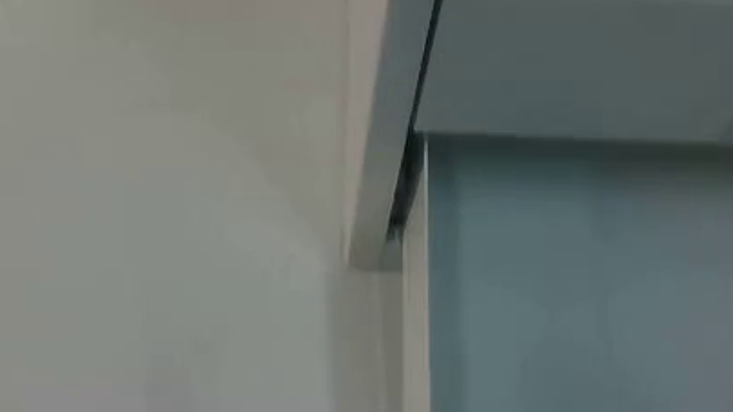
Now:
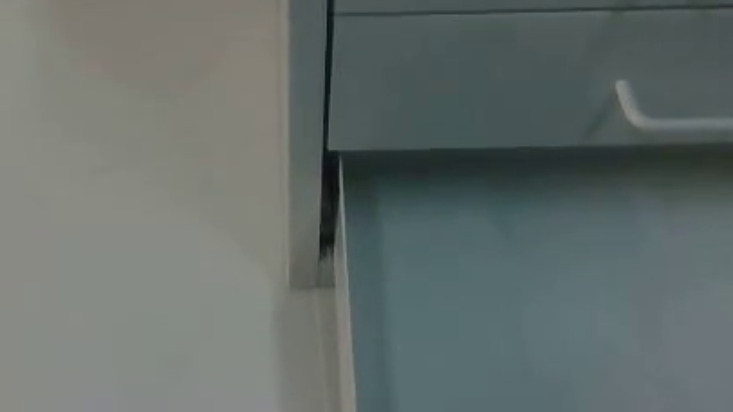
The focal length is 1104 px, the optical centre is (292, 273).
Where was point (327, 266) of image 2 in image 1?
[394, 249]
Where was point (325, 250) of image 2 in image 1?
[394, 231]
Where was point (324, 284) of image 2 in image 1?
[388, 267]
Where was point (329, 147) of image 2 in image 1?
[416, 126]
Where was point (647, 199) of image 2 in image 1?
out of view
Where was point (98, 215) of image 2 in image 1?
[136, 164]
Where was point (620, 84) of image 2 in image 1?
out of view
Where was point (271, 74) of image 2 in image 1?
[339, 6]
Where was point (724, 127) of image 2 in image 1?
out of view
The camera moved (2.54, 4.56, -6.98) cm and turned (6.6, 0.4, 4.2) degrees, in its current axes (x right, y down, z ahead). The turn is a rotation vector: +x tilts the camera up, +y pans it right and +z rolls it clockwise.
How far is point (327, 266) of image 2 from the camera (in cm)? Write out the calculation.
Same point in image 1: (394, 249)
Lens distortion: small
Without the rotation = (394, 249) rotated by (-6.6, -0.4, -4.2) degrees = (389, 369)
Disparity in y = 369 − 266 = 103 px
Pixels from centre = 369 − 273 = 96 px
Depth = (focal length × move down − pixels from centre × move ahead) / disparity = (1104 × 4.56 − 96 × (-6.98)) / 103 = (5034.24 − (-670.08)) / 103 = 5704.32 / 103 = 55.4 cm
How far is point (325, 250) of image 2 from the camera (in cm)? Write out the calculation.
Same point in image 1: (394, 231)
Lens distortion: small
Without the rotation = (394, 231) rotated by (-6.6, -0.4, -4.2) degrees = (388, 351)
Disparity in y = 351 − 250 = 101 px
Pixels from centre = 351 − 273 = 78 px
Depth = (focal length × move down − pixels from centre × move ahead) / disparity = (1104 × 4.56 − 78 × (-6.98)) / 101 = (5034.24 − (-544.44)) / 101 = 5578.68 / 101 = 55.2 cm
